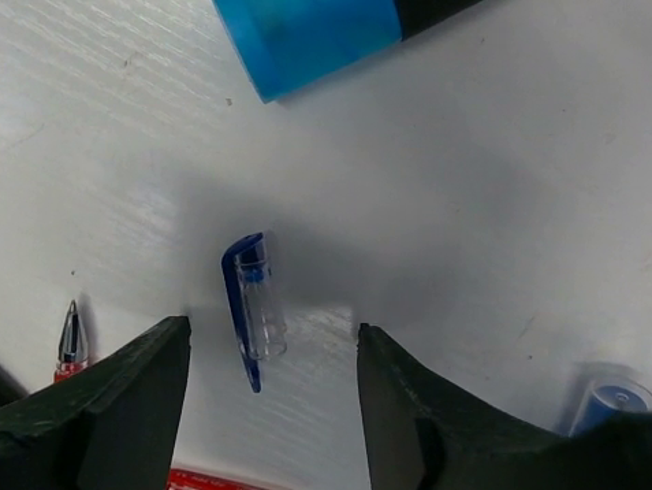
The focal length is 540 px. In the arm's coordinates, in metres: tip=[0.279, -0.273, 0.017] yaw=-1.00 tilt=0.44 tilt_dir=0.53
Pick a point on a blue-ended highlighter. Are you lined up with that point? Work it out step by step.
Blue-ended highlighter: at (313, 7)
Going straight down, the gripper lands at: (269, 322)
Offset right in the image: about 0.011 m
Offset up in the image: about 0.081 m
Image right, in the arm's axes = (cos(yaw), sin(yaw)) = (cos(-1.00), sin(-1.00)) = (0.540, -0.841)
Image up, in the arm's axes = (-sin(yaw), cos(yaw)) = (0.841, 0.540)
Move = offset right * image right + offset up * image up = 0.011 * (0.540, -0.841) + 0.081 * (0.841, 0.540) = (0.074, 0.034) m
New position = tip + move = (0.279, -0.273) + (0.074, 0.034) = (0.353, -0.239) m
Distance to move = sqrt(0.074^2 + 0.034^2) = 0.081 m
Lined up (within 0.02 m)? 0.081 >= 0.02, so no
